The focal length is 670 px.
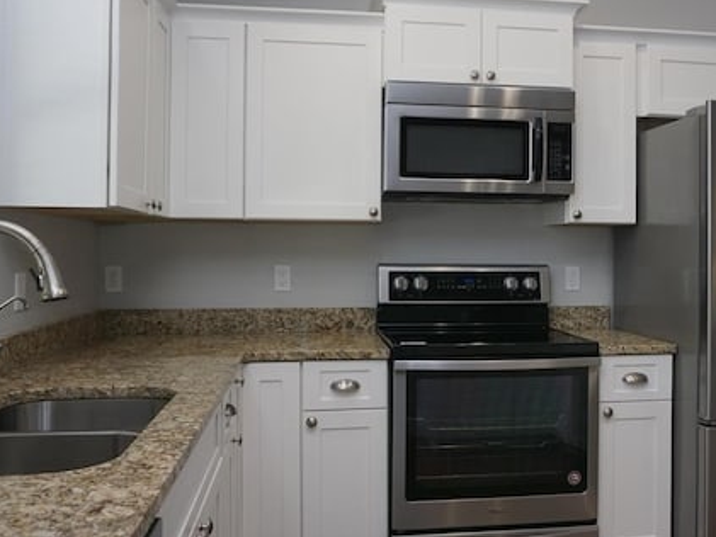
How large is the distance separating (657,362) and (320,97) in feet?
5.15

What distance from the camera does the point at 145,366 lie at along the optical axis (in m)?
2.07

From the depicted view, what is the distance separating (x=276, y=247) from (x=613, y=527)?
5.55ft

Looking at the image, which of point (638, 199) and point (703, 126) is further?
point (638, 199)

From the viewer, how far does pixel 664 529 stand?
7.88ft

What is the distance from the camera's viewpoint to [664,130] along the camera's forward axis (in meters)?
2.42

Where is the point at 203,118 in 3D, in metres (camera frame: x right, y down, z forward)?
(-0.56, -0.55, 2.50)

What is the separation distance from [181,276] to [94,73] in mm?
1087

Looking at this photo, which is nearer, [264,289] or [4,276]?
[4,276]

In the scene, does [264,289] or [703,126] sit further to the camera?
[264,289]

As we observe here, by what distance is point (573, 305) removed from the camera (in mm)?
2916

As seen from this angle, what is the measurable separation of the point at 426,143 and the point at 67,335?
1.43 meters

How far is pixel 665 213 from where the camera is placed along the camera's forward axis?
2393mm

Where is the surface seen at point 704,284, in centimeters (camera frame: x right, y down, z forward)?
(115, 5, 215)

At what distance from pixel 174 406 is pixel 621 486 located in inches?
65.8

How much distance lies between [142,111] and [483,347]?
135 cm

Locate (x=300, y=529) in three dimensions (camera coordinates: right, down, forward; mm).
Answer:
(-191, 887, 2349)

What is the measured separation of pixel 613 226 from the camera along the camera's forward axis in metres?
2.87

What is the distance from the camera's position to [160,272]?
112 inches

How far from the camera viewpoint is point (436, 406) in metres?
2.30

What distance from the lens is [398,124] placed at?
2.43 metres
